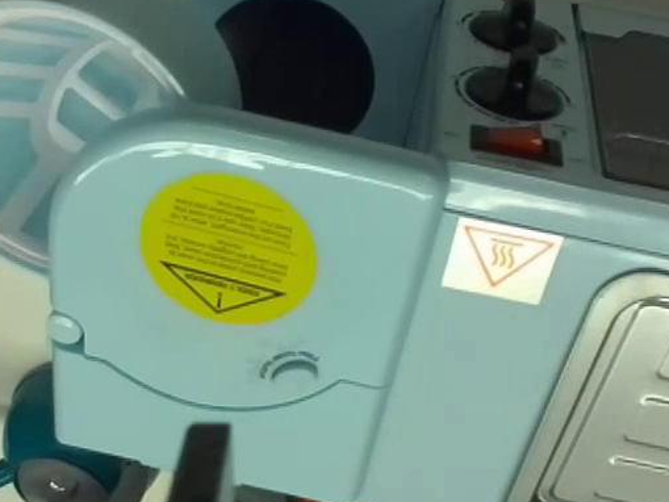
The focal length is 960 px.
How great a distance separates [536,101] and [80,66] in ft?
0.57

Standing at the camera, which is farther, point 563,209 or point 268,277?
point 268,277

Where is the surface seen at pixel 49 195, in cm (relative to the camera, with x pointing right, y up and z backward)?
(-11.6, 2.2, -39.0)

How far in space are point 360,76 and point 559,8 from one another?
9.6cm

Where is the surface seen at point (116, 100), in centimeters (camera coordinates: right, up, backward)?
(-8.5, 5.8, -37.9)

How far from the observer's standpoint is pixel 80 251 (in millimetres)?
354

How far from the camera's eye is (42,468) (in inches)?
24.69

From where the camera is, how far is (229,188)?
12.93 inches

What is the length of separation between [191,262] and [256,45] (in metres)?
0.16

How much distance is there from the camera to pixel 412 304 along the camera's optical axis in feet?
1.15

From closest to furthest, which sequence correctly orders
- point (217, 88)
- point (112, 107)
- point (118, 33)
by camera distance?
point (118, 33)
point (217, 88)
point (112, 107)

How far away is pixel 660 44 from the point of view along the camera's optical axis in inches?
16.81

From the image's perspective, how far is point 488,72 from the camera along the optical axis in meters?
0.37

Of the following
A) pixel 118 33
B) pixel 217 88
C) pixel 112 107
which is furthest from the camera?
pixel 112 107

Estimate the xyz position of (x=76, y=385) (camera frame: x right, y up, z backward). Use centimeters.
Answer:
(-10.8, -5.6, -39.6)

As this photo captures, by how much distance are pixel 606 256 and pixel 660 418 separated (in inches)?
3.38

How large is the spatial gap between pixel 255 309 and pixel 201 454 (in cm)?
21.7

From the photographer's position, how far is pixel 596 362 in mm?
359

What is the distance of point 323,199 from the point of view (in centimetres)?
32.6

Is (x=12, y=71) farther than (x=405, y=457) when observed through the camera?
No

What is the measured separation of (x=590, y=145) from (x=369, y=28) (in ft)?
0.51

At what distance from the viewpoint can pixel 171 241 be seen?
34.4cm

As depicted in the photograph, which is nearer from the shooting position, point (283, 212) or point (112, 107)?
point (283, 212)
